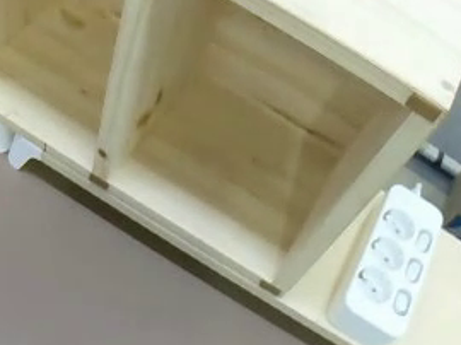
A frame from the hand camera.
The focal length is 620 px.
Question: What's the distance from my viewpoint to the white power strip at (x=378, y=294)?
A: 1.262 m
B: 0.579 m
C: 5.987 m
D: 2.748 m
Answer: B

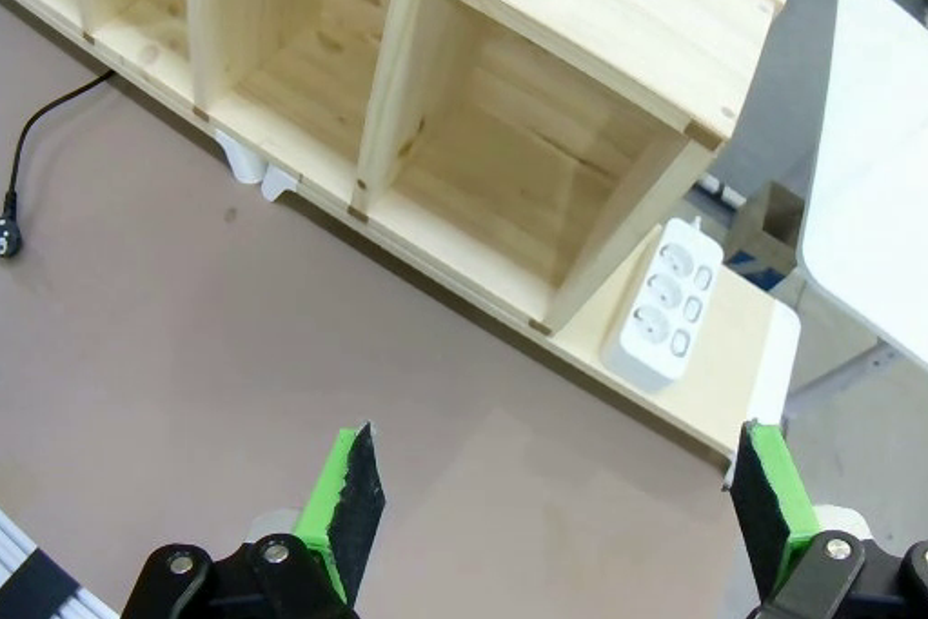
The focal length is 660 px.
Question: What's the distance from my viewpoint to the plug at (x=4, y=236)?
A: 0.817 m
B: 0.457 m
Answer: B

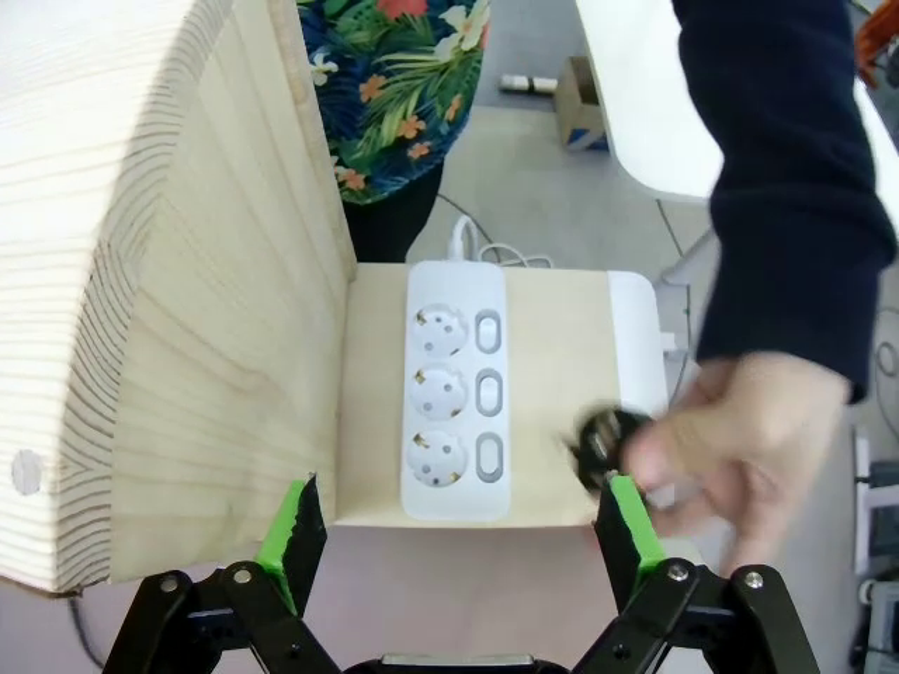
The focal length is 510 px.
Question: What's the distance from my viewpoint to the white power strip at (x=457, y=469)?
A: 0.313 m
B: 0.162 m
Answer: A

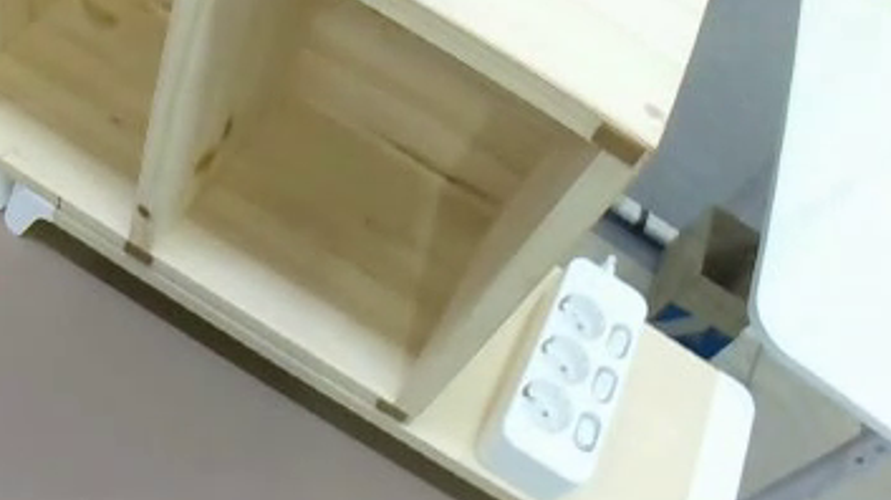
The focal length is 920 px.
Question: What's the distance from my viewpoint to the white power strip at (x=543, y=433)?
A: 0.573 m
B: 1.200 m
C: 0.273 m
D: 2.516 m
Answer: A

